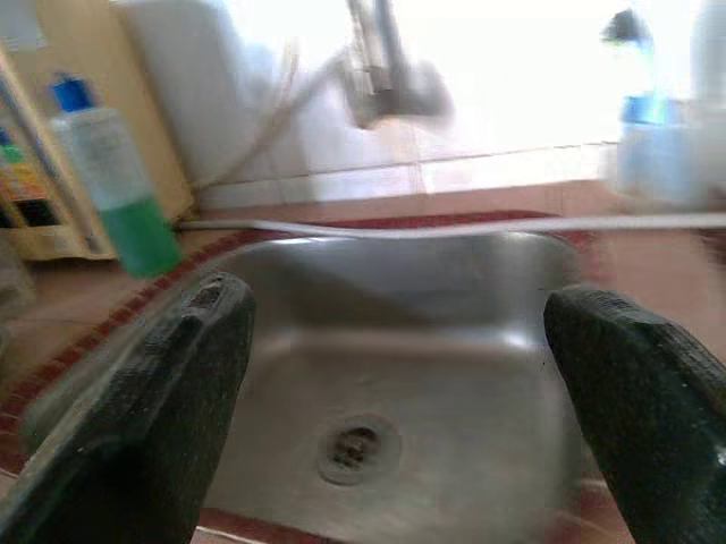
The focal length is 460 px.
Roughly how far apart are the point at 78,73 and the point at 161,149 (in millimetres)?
124

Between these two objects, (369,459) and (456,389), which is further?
(456,389)

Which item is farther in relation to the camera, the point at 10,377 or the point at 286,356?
the point at 286,356

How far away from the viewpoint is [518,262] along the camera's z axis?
0.424 meters

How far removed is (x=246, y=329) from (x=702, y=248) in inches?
13.71

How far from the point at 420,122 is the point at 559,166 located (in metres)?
0.153

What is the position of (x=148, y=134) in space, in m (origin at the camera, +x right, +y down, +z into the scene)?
(-0.261, -0.160, 0.547)

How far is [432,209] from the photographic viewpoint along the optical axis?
0.488m

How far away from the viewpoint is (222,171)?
60.5cm

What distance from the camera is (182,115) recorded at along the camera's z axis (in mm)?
587

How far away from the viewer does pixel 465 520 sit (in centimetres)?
35.4

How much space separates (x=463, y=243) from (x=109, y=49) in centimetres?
43.7

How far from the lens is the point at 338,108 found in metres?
0.515

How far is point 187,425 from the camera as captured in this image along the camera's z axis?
0.067 metres

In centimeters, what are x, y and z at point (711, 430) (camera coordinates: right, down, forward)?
(4.4, 2.1, 5.7)

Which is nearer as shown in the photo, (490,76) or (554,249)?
(554,249)

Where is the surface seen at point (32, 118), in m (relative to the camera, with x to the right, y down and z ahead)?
(-0.313, -0.140, 0.426)

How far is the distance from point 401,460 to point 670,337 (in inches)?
15.05

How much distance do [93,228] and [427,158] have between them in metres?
0.369

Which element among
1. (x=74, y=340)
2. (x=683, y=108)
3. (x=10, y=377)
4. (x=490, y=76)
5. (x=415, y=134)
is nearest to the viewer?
(x=683, y=108)

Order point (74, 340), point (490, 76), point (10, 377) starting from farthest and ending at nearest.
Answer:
point (490, 76), point (74, 340), point (10, 377)

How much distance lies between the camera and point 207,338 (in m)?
0.073

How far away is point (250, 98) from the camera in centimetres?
54.5
